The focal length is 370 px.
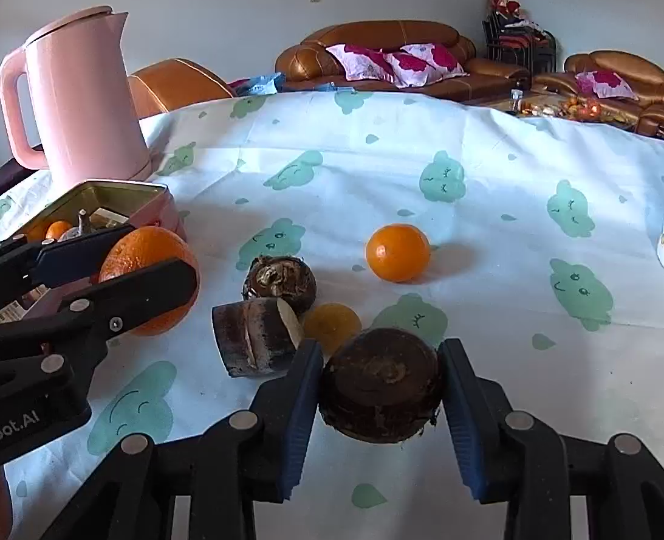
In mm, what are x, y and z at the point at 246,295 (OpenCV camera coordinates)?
(-49, 15, 209)

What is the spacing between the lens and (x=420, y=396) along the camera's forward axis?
0.316 ft

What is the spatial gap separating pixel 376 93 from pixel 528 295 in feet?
0.93

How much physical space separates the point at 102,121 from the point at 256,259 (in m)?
0.30

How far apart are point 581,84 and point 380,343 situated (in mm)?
3492

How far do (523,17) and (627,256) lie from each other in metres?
4.25

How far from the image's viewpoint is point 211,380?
7.23 inches

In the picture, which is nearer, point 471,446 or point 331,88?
point 471,446

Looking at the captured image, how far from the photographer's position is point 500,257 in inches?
9.41

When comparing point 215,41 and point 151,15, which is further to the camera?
point 215,41

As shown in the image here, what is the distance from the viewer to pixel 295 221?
299mm

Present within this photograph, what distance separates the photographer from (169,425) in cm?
16.3

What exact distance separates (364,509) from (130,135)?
0.45 m

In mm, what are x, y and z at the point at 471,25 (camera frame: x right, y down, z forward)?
(1490, -2748, 3321)

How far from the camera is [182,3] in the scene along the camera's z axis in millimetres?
1873

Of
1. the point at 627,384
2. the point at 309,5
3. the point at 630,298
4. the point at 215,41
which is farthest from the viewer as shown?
the point at 309,5

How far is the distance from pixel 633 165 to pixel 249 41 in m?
2.71

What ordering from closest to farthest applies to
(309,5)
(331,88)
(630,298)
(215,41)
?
(630,298) → (331,88) → (215,41) → (309,5)

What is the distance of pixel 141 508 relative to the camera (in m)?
0.05

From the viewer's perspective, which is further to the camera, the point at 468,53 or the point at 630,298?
the point at 468,53

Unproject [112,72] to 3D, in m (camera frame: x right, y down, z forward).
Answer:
(-0.263, -0.220, 0.332)

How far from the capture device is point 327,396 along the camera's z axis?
106mm

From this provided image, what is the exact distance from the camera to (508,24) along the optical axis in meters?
2.98
